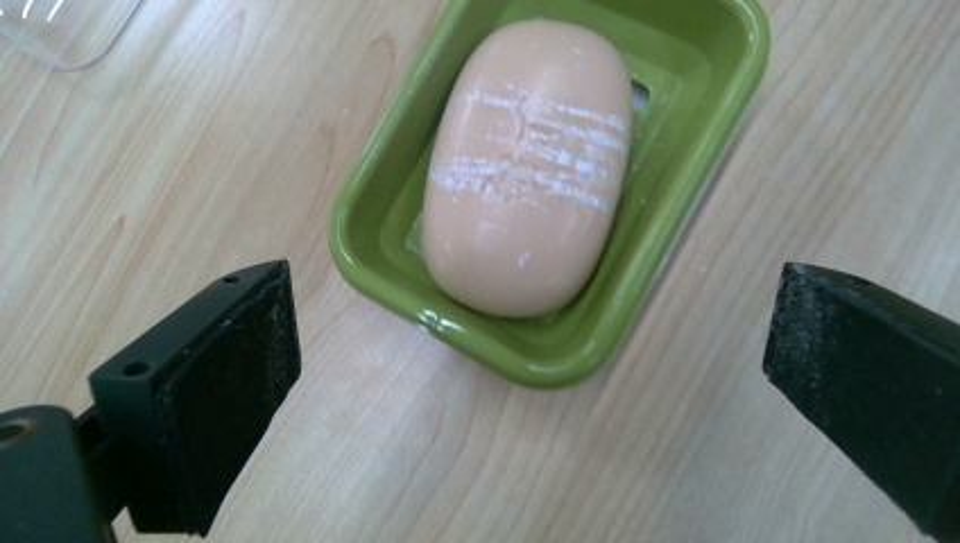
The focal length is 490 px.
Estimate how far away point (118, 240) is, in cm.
20.1
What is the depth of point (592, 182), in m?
0.137
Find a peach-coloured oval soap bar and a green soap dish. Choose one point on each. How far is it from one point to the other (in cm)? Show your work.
Peach-coloured oval soap bar: at (528, 161), depth ≈ 13.8 cm
Green soap dish: at (691, 44), depth ≈ 15.6 cm
Difference in the image plane ≈ 6.9 cm
Depth difference = 15.6 - 13.8 = 1.8 cm
Straight-line distance = sqrt(difference in the image plane^2 + depth difference^2) = sqrt(6.9^2 + 1.8^2) = 7.1 cm
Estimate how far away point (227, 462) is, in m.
0.072
